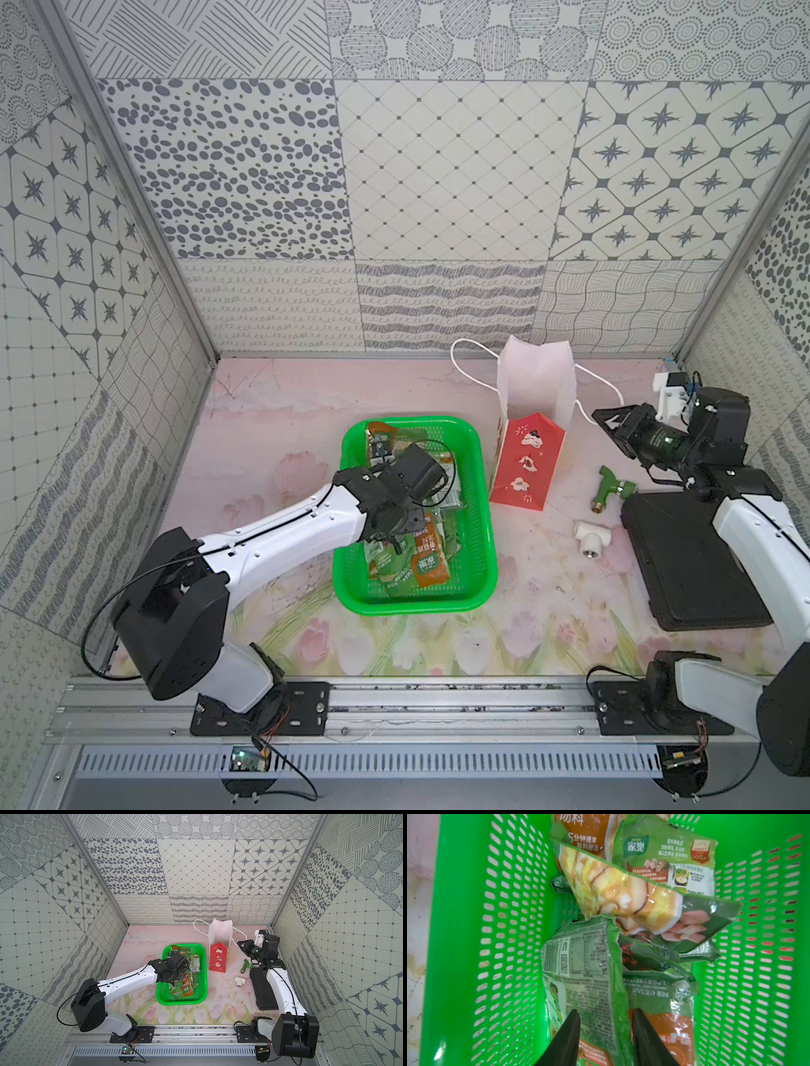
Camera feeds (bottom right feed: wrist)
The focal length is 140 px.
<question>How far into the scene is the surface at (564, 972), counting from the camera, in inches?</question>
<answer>Approx. 4.6 inches</answer>
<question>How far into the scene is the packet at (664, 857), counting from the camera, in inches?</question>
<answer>Approx. 6.1 inches</answer>
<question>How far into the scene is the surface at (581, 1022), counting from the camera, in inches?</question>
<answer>Approx. 4.2 inches</answer>
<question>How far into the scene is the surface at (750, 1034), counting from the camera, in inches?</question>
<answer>Approx. 5.2 inches</answer>
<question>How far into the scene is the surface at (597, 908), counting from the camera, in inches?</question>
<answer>Approx. 4.2 inches</answer>
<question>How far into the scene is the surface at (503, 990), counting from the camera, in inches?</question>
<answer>Approx. 4.5 inches</answer>
